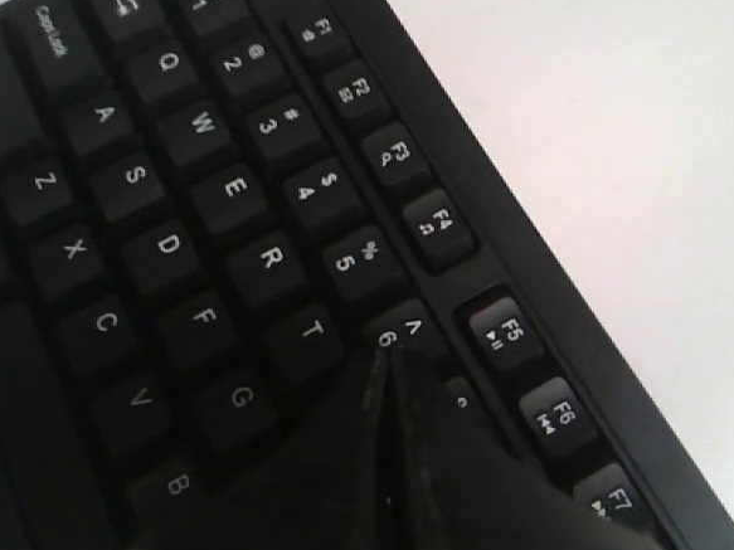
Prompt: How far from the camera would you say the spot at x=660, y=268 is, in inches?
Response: 6.1 inches from the camera.

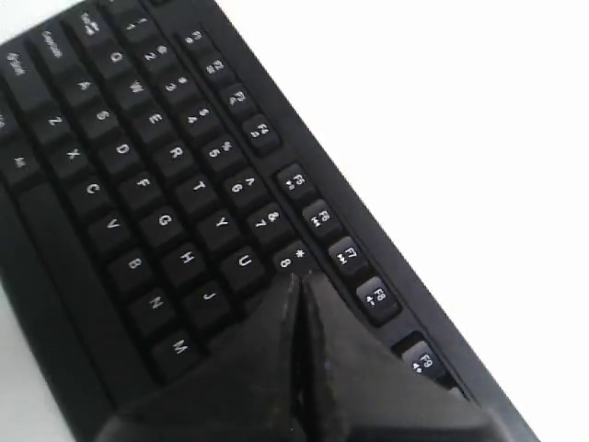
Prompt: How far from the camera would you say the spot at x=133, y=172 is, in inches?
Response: 7.9 inches from the camera.

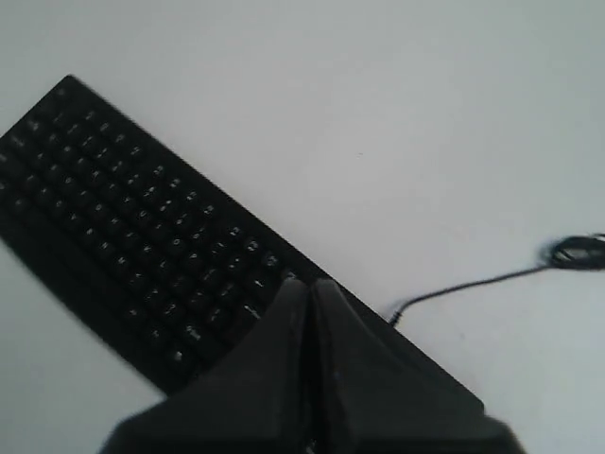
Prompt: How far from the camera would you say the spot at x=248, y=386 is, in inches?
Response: 2.7 inches from the camera.

